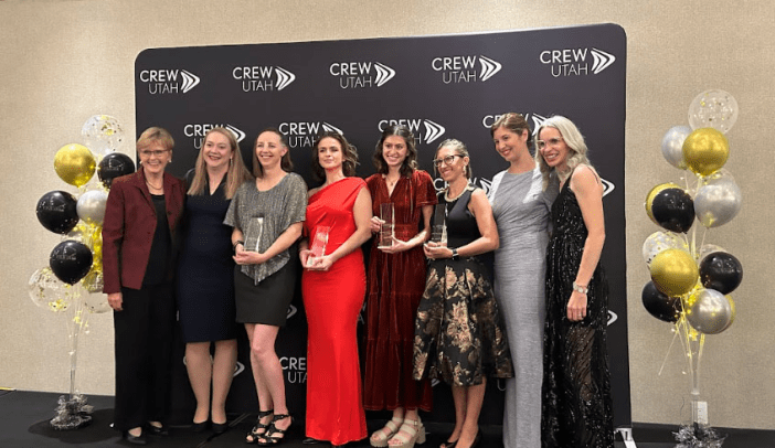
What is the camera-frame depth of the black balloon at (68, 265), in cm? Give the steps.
Opposite edges: (70, 239), (70, 285)
Actual size across the view ≈ 29.3 cm
Size in the image = 285 - 239 = 46 px
Focal length ≈ 590 px
Distance = focal length * actual size / size in the image = 590 * 29.3 / 46 = 375.8 cm
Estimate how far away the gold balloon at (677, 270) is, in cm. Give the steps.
Opposite edges: (649, 273), (698, 273)
Actual size across the view ≈ 26.9 cm
Size in the image = 698 - 649 = 49 px
Distance = focal length * actual size / size in the image = 590 * 26.9 / 49 = 323.9 cm
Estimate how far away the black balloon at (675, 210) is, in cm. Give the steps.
Opposite edges: (673, 187), (673, 232)
Actual size across the view ≈ 25.0 cm
Size in the image = 232 - 187 = 45 px
Distance = focal length * actual size / size in the image = 590 * 25.0 / 45 = 327.8 cm
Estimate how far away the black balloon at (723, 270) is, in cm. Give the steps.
Opposite edges: (699, 272), (743, 272)
Actual size across the view ≈ 24.9 cm
Size in the image = 743 - 699 = 44 px
Distance = focal length * actual size / size in the image = 590 * 24.9 / 44 = 333.9 cm
